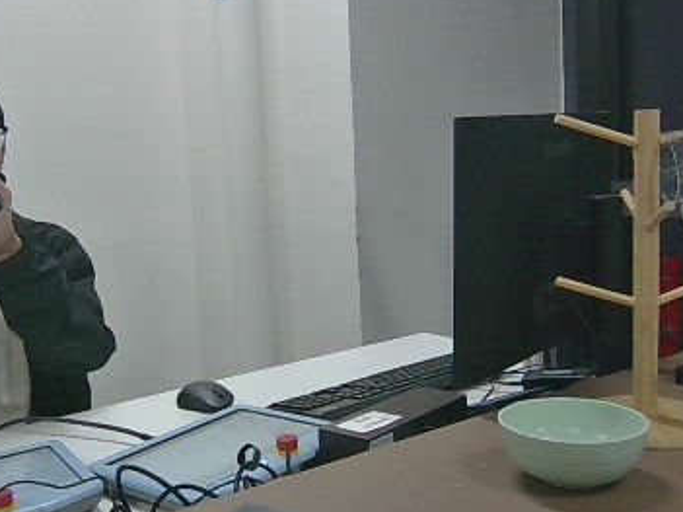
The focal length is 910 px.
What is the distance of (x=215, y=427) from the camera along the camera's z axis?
130.7 centimetres

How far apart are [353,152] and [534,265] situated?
4.678 ft

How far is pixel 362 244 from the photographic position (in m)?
2.646

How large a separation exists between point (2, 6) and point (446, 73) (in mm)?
1338

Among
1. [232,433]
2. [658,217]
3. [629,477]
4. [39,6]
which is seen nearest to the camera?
[629,477]

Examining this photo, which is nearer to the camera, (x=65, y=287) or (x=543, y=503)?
(x=543, y=503)

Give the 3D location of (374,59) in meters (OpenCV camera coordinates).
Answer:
(0.092, -0.565, 2.635)

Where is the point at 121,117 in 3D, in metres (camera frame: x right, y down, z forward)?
(-0.698, -0.440, 2.832)

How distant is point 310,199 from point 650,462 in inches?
75.56

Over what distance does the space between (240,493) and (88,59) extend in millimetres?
2169

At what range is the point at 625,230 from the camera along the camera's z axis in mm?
1235

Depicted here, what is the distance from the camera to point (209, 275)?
3018mm

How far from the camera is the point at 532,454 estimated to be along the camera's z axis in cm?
84.6

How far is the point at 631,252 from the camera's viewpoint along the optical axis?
4.080 feet

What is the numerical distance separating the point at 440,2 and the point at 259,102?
623 mm

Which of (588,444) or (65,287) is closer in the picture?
(588,444)

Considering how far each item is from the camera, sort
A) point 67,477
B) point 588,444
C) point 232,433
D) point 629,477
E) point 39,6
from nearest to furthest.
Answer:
point 588,444 < point 629,477 < point 67,477 < point 232,433 < point 39,6

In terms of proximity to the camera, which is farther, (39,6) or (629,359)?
(39,6)

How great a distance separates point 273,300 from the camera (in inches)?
115.63

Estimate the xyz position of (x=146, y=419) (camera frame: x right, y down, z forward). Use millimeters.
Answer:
(-315, 265, 1439)

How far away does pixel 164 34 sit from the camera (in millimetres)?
2893

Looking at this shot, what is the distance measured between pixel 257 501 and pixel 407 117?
2.015 meters

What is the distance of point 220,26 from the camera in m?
2.796
